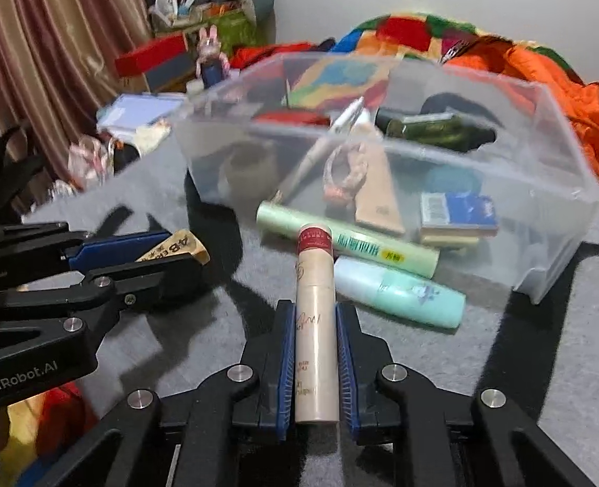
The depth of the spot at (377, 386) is 76 millimeters.
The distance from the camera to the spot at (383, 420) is 67 millimeters.
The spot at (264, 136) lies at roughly 166 millimeters from the camera.
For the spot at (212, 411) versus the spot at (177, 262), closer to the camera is the spot at (212, 411).
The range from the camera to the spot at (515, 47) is 374 millimeters.
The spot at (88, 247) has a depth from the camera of 131 millimeters.
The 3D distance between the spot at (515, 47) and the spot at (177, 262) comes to 581 millimeters.
